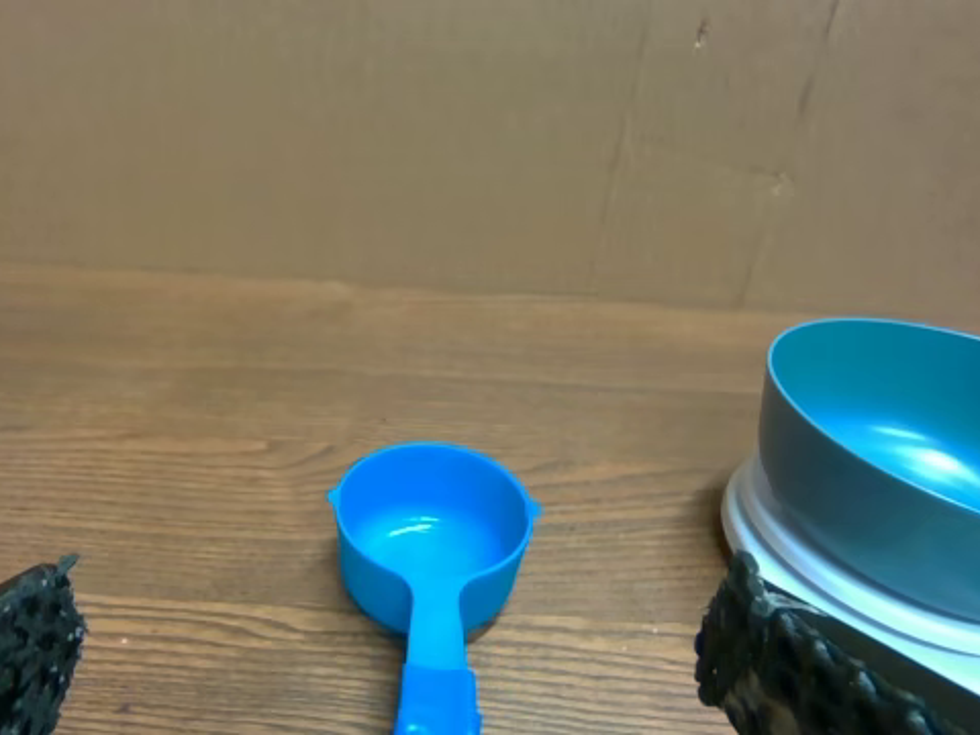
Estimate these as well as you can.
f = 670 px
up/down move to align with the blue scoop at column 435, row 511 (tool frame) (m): down: 0.139
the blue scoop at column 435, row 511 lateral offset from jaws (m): right: 0.016
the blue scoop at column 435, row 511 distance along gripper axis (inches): 7.8
